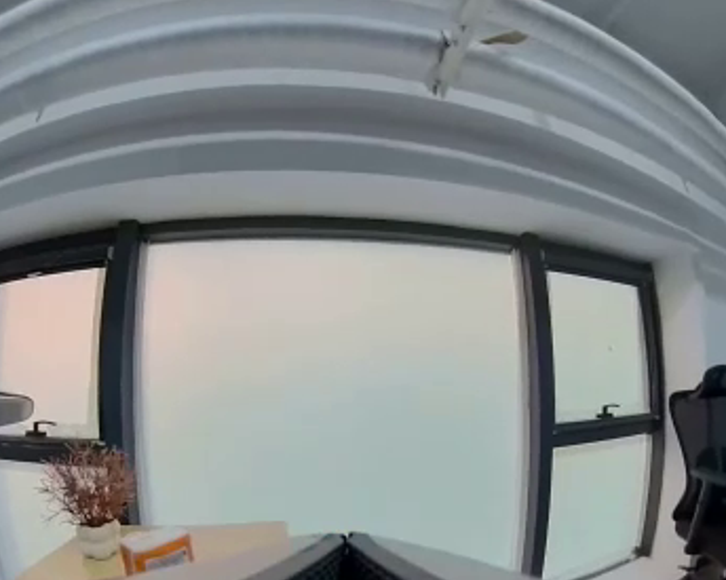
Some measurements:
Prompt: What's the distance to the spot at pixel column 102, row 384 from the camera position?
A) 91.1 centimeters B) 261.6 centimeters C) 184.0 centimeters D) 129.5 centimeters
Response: A) 91.1 centimeters

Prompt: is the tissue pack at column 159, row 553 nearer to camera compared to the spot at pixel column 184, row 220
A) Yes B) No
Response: A) Yes

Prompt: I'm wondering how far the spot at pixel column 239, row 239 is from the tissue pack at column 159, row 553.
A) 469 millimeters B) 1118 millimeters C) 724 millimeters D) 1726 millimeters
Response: B) 1118 millimeters

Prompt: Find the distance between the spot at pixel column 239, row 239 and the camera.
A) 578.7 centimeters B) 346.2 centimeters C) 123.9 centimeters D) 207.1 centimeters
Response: C) 123.9 centimeters

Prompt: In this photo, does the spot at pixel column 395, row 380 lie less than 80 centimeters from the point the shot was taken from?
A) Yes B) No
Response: B) No

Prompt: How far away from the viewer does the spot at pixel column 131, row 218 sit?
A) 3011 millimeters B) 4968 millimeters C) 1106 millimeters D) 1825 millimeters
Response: C) 1106 millimeters

